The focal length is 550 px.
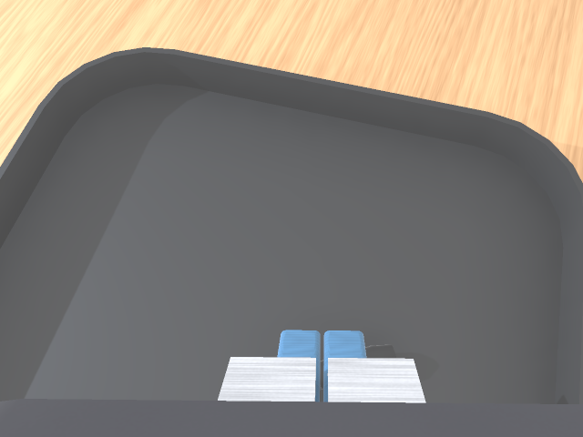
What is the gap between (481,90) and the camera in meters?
0.255

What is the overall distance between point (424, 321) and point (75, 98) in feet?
0.576

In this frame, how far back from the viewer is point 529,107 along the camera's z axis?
249 millimetres

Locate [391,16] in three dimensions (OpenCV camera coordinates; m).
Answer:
(0.051, -0.104, 0.279)

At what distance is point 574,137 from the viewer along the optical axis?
0.241 m

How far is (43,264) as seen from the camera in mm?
219

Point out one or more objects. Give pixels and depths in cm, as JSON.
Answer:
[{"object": "tray", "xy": [261, 238], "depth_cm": 22.1}]

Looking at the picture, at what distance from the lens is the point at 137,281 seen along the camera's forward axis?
0.214 m

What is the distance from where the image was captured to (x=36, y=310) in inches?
8.29

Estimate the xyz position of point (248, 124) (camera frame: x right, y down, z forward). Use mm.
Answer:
(-19, -42, 247)

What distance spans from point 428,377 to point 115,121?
0.172 m

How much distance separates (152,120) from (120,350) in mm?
104

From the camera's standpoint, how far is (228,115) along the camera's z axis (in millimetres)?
250

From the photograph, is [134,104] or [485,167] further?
[134,104]

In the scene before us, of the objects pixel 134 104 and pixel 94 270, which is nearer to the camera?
pixel 94 270

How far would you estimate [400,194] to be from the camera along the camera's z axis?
0.227 metres

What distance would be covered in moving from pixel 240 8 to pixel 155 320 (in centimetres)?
16.8
